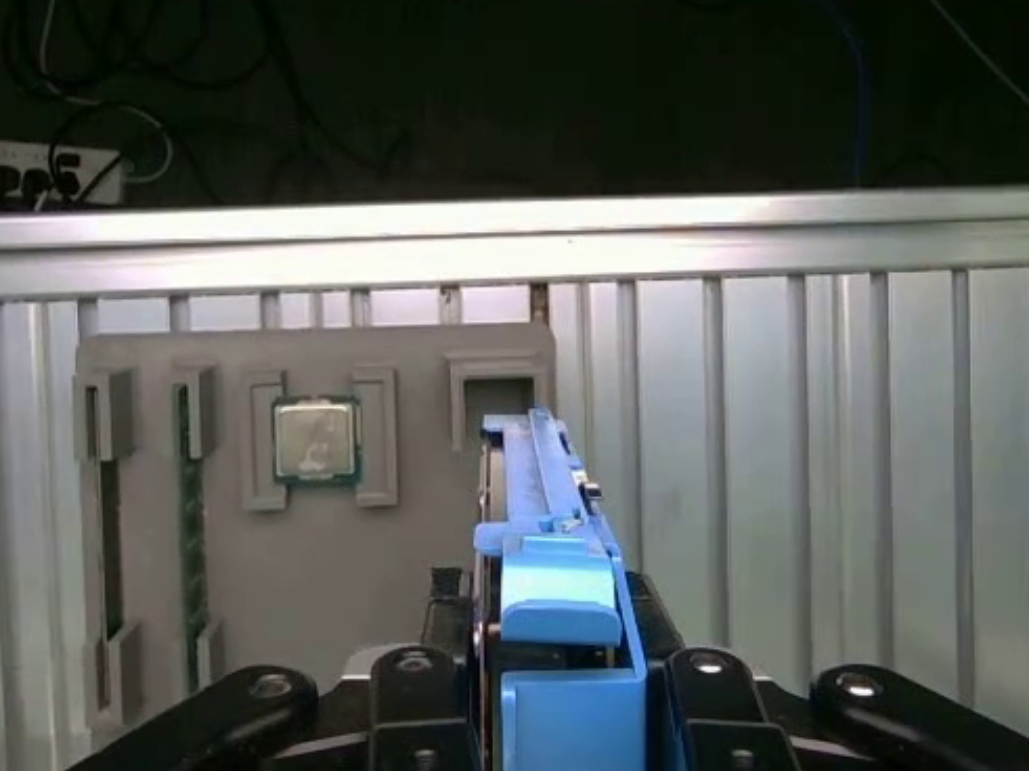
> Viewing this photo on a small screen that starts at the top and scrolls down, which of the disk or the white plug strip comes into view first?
the white plug strip
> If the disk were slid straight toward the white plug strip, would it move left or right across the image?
left
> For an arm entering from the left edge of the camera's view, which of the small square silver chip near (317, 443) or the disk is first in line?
the small square silver chip
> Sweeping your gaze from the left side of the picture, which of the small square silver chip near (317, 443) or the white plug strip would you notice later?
the small square silver chip
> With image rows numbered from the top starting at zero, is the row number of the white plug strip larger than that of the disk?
no
